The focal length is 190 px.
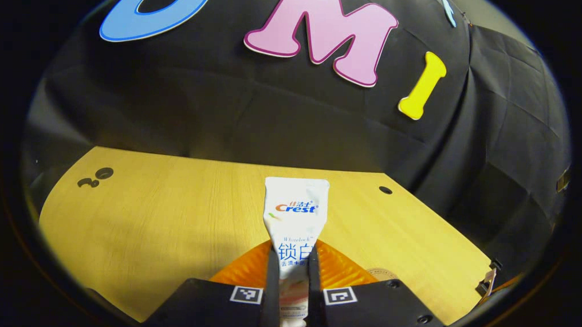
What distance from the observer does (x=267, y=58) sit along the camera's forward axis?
1.019 ft

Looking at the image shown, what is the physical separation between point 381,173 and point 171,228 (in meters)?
0.757

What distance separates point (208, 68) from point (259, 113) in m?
0.162

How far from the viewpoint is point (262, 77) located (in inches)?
13.28

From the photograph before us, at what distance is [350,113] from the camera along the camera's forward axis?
1.479 ft

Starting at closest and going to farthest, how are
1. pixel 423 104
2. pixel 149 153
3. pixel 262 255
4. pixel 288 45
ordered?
pixel 262 255
pixel 288 45
pixel 149 153
pixel 423 104

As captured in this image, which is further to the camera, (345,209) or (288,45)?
(345,209)

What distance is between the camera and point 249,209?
1.106 feet

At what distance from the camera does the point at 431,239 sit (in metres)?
0.357

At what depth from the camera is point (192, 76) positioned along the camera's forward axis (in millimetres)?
290

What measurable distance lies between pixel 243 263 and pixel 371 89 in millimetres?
505

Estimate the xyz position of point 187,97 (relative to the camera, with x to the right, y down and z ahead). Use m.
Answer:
(-0.218, -0.156, 0.317)

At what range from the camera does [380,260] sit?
0.278 meters

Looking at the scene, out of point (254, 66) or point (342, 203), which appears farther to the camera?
point (342, 203)

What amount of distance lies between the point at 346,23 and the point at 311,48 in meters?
0.124

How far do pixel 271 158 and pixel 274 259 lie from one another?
40.5 cm

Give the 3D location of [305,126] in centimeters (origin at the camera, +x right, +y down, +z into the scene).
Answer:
(3.6, -10.4, 44.7)

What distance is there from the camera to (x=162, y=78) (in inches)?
10.54

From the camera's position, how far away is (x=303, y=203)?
128mm

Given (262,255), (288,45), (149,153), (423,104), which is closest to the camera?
(262,255)

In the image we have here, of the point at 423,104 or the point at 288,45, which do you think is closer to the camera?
the point at 288,45

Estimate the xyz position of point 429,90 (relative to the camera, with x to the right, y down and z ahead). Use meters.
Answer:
(0.507, -0.302, 0.477)

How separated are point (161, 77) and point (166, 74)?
0.013m
